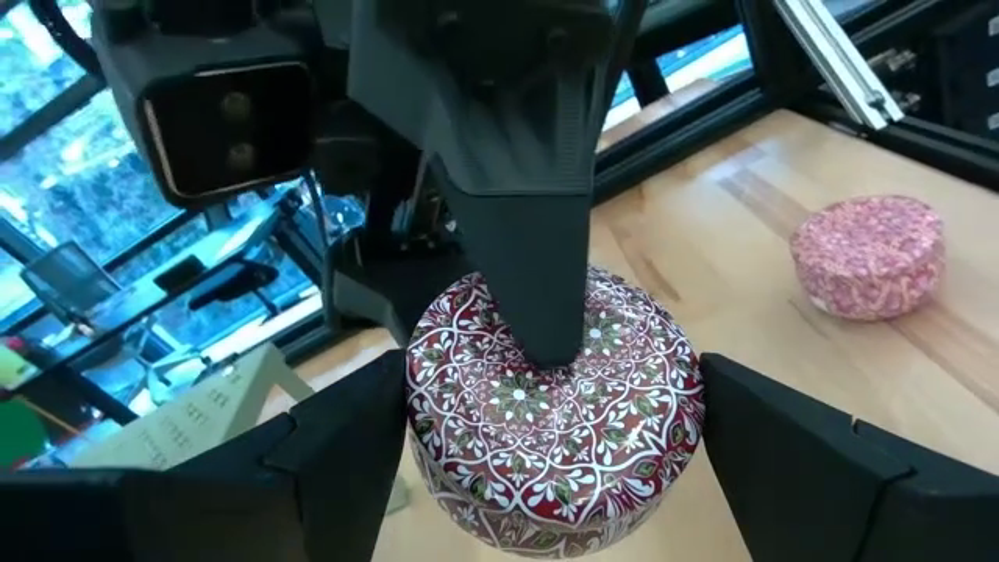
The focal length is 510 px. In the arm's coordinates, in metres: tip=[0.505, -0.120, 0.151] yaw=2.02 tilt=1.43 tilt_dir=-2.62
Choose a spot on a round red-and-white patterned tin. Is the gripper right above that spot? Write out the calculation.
Round red-and-white patterned tin: at (554, 392)
Spot straight below the gripper: (550, 373)
Offset right in the image ~ 0.002 m
Offset up in the image ~ -0.013 m
Image right, in the arm's axes = (cos(yaw), sin(yaw)) = (cos(2.02), sin(2.02)) = (-0.434, 0.901)
Image up, in the arm's axes = (-sin(yaw), cos(yaw)) = (-0.901, -0.434)
Move = offset right * image right + offset up * image up = 0.002 * (-0.434, 0.901) + (-0.013) * (-0.901, -0.434) = (0.011, 0.007) m
Goal = tip + move = (0.505, -0.120) + (0.011, 0.007) = (0.516, -0.113) m
Length of the move = sqrt(0.011**2 + 0.007**2) = 0.013 m
Lined up (within 0.02 m)? 0.013 < 0.02, so yes
